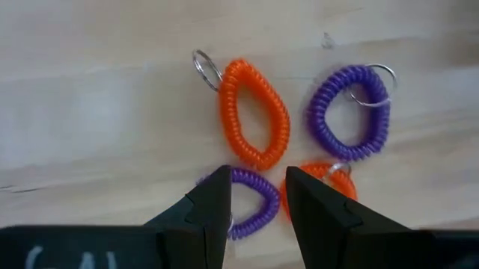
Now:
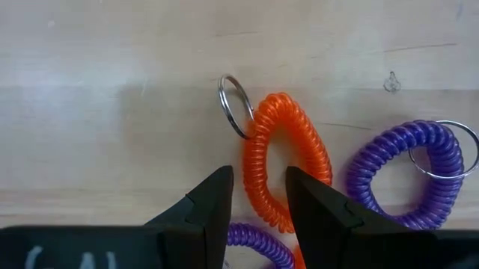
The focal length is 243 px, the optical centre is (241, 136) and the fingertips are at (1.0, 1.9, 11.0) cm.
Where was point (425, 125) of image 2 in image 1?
[355, 68]
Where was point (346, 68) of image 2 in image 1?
[291, 34]
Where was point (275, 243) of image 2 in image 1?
[261, 180]
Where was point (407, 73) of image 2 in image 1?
[336, 33]
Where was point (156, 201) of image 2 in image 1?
[161, 160]
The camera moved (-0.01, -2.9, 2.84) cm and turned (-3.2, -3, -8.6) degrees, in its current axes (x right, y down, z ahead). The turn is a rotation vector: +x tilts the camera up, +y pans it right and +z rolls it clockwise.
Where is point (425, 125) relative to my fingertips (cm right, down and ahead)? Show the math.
Match in image 1: (355, 68)
Lens distortion: small
Corrected for the turn = (355, 68) rotated by (3.2, 3, 8.6) degrees = (383, 71)
Shift in y = 71 - 125 = -54 px
Pixels from centre = 71 - 136 = -65 px
Depth = (focal length × move down - pixels from centre × move ahead) / shift = (243 × (-2.9) - (-65) × 2.84) / (-54) = (-704.7 - (-184.6)) / (-54) = -520.1 / (-54) = 9.6 cm
Right of the camera = (x - centre x) × depth / focal length = (425 - 241) × 9.6 / 243 = 7.3 cm
Down from the camera = (y - centre y) × depth / focal length = (125 - 136) × 9.6 / 243 = -0.4 cm
From the fingertips = (right, down, depth) - fingertips = (7.3, -0.4, 9.6) - (1.0, 1.9, 11.0) = (6.3, -2.3, -1.4) cm
Would closing now pinch that exact spot? no
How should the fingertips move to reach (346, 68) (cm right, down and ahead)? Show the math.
Match in image 1: (291, 34)
Lens distortion: small
Corrected for the turn = (291, 34) rotated by (3.2, 3, 8.6) degrees = (322, 26)
Shift in y = 26 - 68 = -42 px
Pixels from centre = 26 - 136 = -110 px
Depth = (focal length × move down - pixels from centre × move ahead) / shift = (243 × (-2.9) - (-110) × 2.84) / (-42) = (-704.7 - (-312.4)) / (-42) = -392.3 / (-42) = 9.3 cm
Right of the camera = (x - centre x) × depth / focal length = (346 - 241) × 9.3 / 243 = 4.0 cm
Down from the camera = (y - centre y) × depth / focal length = (68 - 136) × 9.3 / 243 = -2.6 cm
From the fingertips = (right, down, depth) - fingertips = (4.0, -2.6, 9.3) - (1.0, 1.9, 11.0) = (3.0, -4.5, -1.7) cm
Would closing now pinch that exact spot? no
